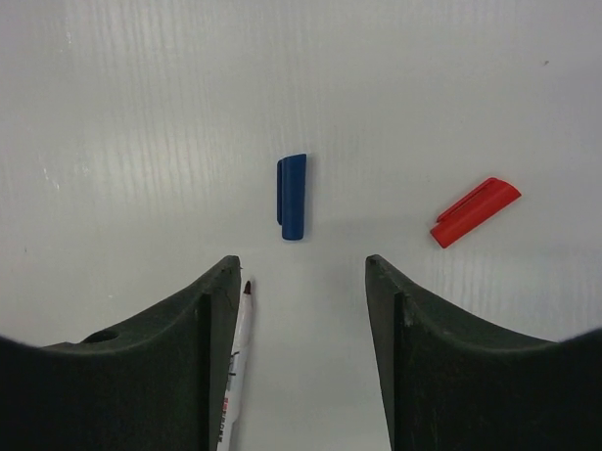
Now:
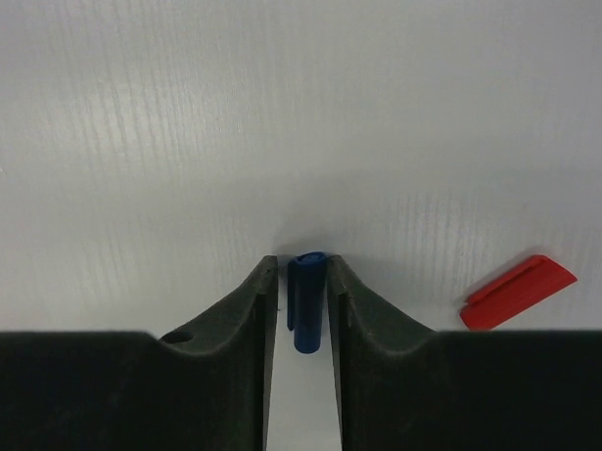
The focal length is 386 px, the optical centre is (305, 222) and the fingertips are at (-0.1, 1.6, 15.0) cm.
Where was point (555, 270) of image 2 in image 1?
[502, 186]
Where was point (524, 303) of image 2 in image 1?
[480, 219]
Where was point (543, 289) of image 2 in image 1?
[495, 205]
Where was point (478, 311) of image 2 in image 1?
[445, 228]
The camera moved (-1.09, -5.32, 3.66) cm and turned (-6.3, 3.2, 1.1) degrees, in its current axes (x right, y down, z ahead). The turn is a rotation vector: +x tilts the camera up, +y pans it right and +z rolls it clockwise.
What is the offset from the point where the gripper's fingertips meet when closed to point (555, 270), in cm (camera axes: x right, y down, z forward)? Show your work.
Same point in image 1: (502, 186)
Lens distortion: small
Corrected for the turn = (502, 186) rotated by (6.3, -3.2, -1.1) degrees = (477, 141)
Disparity in y = 141 - 270 = -129 px
Pixels from centre = 141 - 222 = -81 px
Depth = (focal length * move down - pixels from centre * move ahead) / disparity = (386 * (-5.32) - (-81) * 3.66) / (-129) = (-2053.52 - (-296.46)) / (-129) = -1757.06 / (-129) = 13.6 cm
Right of the camera: about 9.0 cm
Down from the camera: about 1.7 cm
From the fingertips = (right, down, depth) - fingertips = (9.0, 1.7, 13.6) - (-0.1, 1.6, 15.0) = (9.1, 0.1, -1.4) cm
Between the fingers? no
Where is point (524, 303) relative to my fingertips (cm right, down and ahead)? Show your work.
Same point in image 1: (480, 219)
Lens distortion: small
Corrected for the turn = (480, 219) rotated by (6.3, -3.2, -1.1) degrees = (455, 174)
Disparity in y = 174 - 303 = -129 px
Pixels from centre = 174 - 222 = -48 px
Depth = (focal length * move down - pixels from centre * move ahead) / disparity = (386 * (-5.32) - (-48) * 3.66) / (-129) = (-2053.52 - (-175.68)) / (-129) = -1877.84 / (-129) = 14.6 cm
Right of the camera = (x - centre x) * depth / focal length = (524 - 305) * 14.6 / 386 = 8.3 cm
Down from the camera = (y - centre y) * depth / focal length = (303 - 222) * 14.6 / 386 = 3.1 cm
From the fingertips = (right, down, depth) - fingertips = (8.3, 3.1, 14.6) - (-0.1, 1.6, 15.0) = (8.4, 1.5, -0.4) cm
Between the fingers? no
